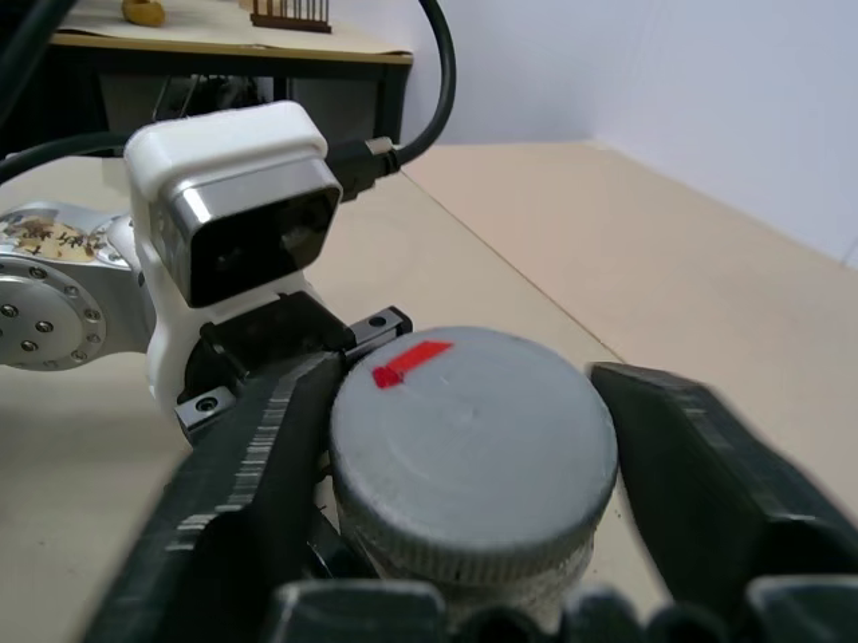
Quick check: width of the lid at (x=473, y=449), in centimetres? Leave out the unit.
4.5

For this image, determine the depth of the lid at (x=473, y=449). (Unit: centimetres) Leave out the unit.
8.4

